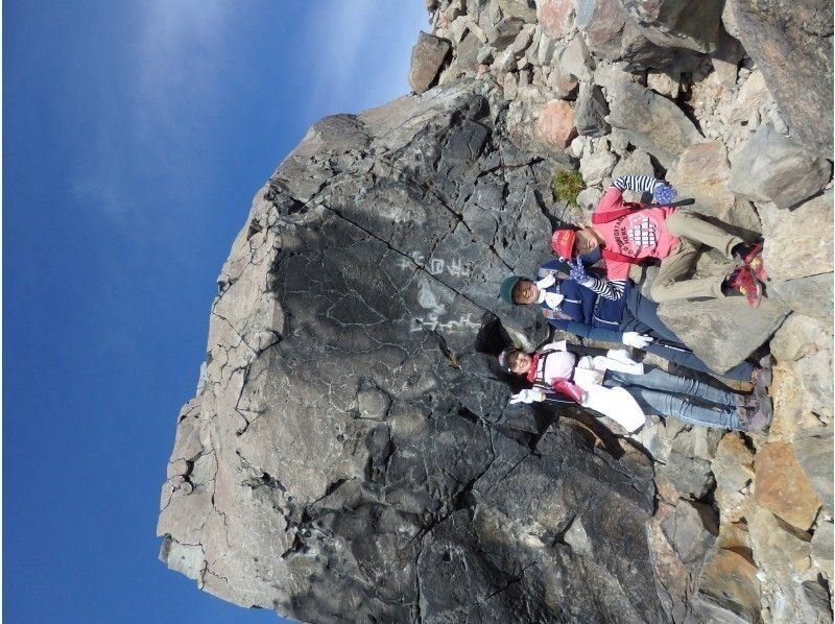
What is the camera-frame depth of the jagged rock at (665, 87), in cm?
655.1
